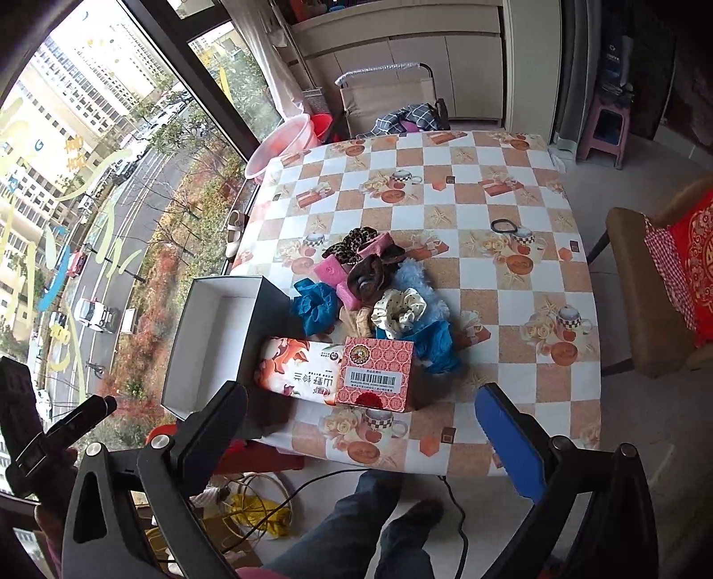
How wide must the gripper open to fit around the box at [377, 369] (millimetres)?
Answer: 80 mm
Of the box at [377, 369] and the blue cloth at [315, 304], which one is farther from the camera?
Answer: the blue cloth
